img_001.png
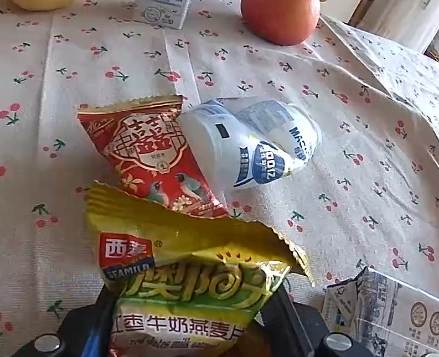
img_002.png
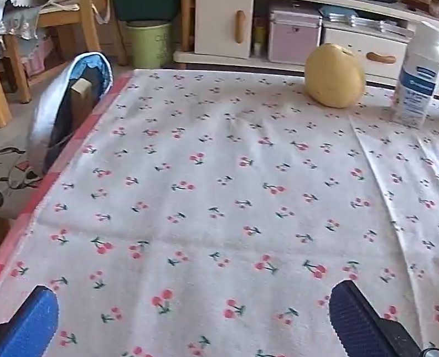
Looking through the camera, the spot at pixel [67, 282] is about 21.0 centimeters away.
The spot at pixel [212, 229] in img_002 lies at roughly 25.3 centimeters from the camera.
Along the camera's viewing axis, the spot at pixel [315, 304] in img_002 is 20.6 centimeters out.
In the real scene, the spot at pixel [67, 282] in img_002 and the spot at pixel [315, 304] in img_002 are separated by 16.9 centimeters, point to point.
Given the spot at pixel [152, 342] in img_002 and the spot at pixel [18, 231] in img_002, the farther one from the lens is the spot at pixel [18, 231] in img_002.
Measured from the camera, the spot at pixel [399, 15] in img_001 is 139.5 centimeters away.
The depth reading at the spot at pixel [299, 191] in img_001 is 19.3 centimeters.
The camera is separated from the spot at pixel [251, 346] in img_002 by 18.3 centimeters.
